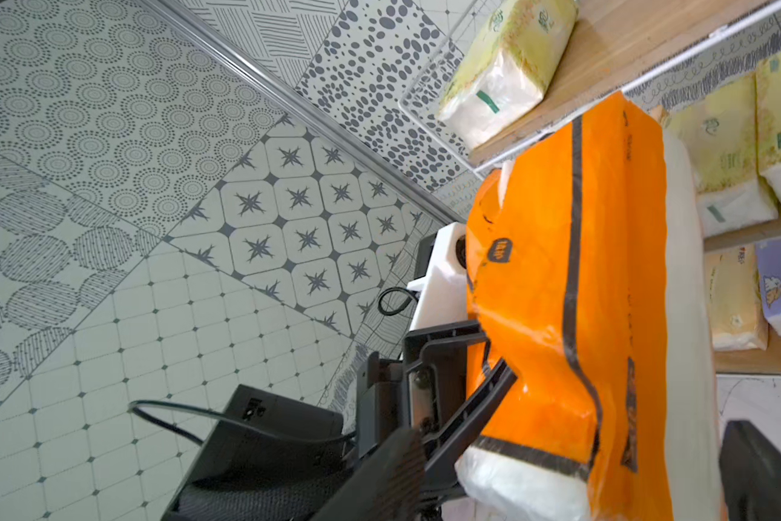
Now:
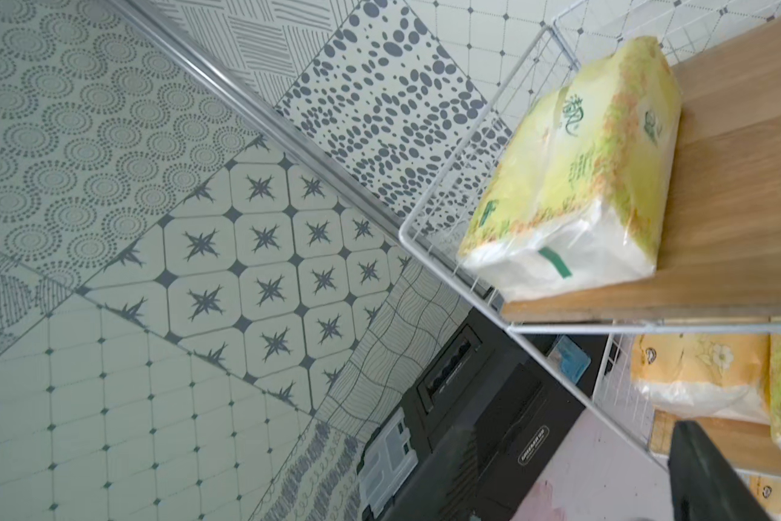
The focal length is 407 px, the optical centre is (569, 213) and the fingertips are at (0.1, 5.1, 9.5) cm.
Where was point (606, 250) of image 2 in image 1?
[512, 85]
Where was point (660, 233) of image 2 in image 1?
[549, 79]
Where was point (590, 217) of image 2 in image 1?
[499, 63]
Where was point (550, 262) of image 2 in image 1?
[485, 102]
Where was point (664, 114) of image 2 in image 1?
[556, 15]
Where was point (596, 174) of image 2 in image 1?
[501, 40]
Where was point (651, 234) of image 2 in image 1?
[539, 75]
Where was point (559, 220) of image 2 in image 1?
[484, 71]
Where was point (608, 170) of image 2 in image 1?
[506, 36]
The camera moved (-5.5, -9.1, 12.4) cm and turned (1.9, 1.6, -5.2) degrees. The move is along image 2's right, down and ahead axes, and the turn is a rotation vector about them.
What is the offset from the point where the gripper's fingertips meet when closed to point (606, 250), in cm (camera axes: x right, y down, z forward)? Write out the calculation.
Same point in image 1: (512, 85)
Lens distortion: small, but non-square pixels can throw off triangulation
Depth ≈ 15.9 cm
Right of the camera = (x - centre x) · depth / focal length = (606 - 569) · 15.9 / 407 = 1.4 cm
Down from the camera = (y - centre y) · depth / focal length = (250 - 213) · 15.9 / 407 = 1.4 cm
Offset = (right, down, depth) - fingertips = (1.4, 1.4, 15.9) - (0.1, 5.1, 9.5) = (1.3, -3.7, 6.4) cm
Would closing now pinch that exact spot? no
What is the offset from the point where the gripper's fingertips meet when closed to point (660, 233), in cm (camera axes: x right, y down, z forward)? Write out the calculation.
Same point in image 1: (549, 79)
Lens distortion: small, but non-square pixels can throw off triangulation
Depth ≈ 17.4 cm
Right of the camera = (x - centre x) · depth / focal length = (660 - 569) · 17.4 / 407 = 3.9 cm
Down from the camera = (y - centre y) · depth / focal length = (233 - 213) · 17.4 / 407 = 0.9 cm
Offset = (right, down, depth) - fingertips = (3.9, 0.9, 17.4) - (0.1, 5.1, 9.5) = (3.8, -4.2, 7.9) cm
Would closing now pinch that exact spot? no
